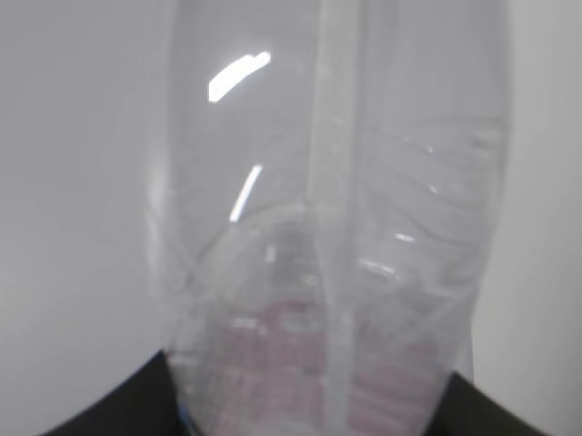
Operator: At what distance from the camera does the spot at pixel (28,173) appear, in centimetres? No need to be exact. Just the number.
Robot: 28
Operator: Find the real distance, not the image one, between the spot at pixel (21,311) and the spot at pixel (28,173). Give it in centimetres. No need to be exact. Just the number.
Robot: 9
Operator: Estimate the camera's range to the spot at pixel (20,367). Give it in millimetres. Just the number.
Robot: 288
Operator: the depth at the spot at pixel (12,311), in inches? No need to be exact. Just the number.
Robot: 11
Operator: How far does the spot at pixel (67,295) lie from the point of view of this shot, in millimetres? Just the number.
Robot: 286
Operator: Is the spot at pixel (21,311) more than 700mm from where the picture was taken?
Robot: no
